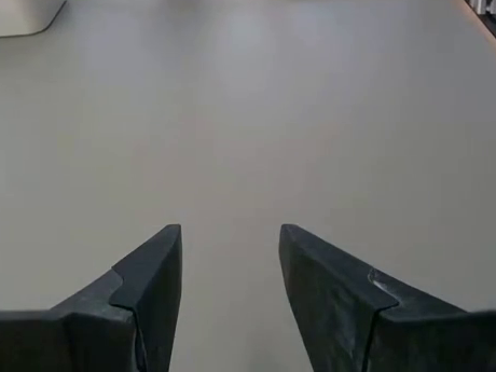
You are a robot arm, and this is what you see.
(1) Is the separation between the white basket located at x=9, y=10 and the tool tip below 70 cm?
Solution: yep
